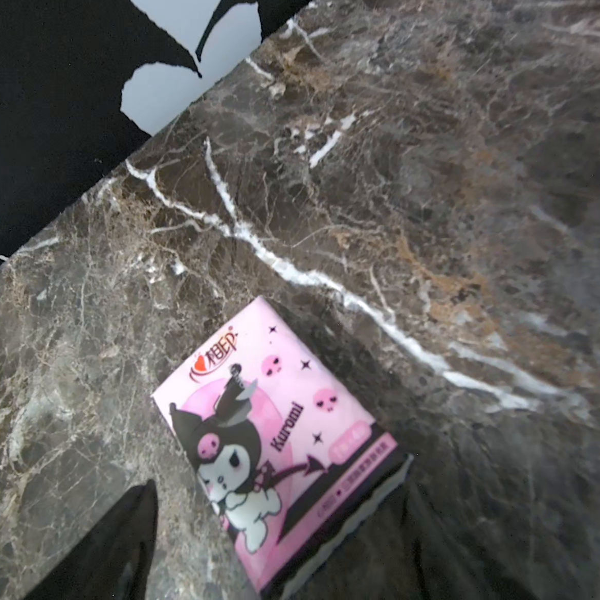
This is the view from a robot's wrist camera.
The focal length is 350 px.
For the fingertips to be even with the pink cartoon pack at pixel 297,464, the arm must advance 0.5 centimeters.
